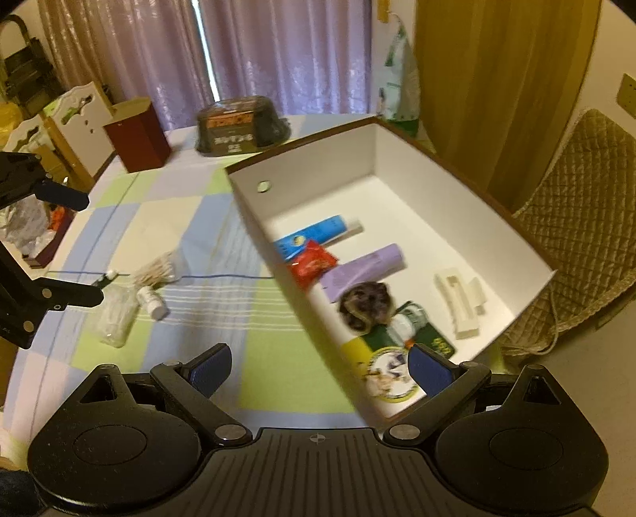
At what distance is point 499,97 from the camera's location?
1.806ft

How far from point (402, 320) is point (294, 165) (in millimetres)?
261

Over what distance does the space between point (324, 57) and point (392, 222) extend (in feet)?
4.077

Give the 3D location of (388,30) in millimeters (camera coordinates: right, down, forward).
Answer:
(235, -797, 703)

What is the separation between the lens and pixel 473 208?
330mm

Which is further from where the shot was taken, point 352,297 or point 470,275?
point 470,275

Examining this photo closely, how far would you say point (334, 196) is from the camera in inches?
18.82

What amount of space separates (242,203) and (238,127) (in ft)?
0.955

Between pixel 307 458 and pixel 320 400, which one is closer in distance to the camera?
pixel 307 458

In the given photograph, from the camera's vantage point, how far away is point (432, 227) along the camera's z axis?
0.427m

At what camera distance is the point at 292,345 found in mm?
345

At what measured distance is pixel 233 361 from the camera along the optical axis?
1.105 feet

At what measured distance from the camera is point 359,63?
1179 millimetres

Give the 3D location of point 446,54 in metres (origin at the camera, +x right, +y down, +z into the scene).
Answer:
(0.294, -0.501, 0.489)

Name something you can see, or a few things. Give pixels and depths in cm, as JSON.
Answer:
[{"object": "box", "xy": [313, 167], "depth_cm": 43.1}, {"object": "desk", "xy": [167, 214], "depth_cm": 49.0}]

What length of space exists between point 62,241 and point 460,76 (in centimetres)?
99.9

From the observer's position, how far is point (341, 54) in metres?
1.156

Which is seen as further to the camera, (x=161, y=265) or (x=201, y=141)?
(x=201, y=141)
